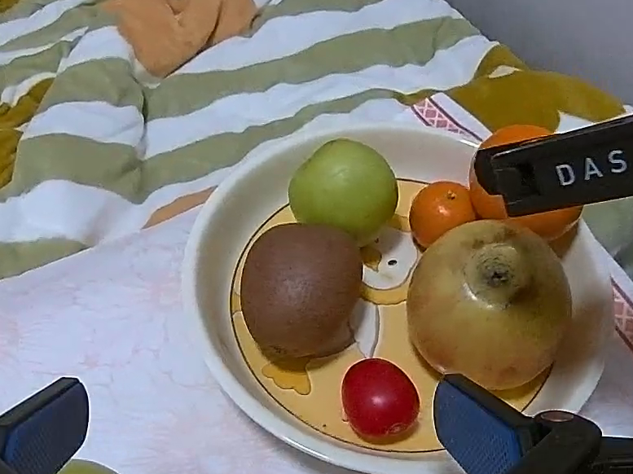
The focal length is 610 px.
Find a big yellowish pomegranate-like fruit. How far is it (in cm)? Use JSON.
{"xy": [490, 306], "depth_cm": 22.3}
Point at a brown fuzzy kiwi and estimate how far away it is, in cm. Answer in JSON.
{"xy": [302, 291], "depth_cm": 25.5}
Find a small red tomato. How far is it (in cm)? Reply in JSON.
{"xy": [380, 397], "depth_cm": 23.3}
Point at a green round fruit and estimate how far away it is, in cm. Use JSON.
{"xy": [342, 187], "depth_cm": 28.3}
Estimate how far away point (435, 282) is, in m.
0.239
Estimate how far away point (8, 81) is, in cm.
75.4
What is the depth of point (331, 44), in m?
0.779
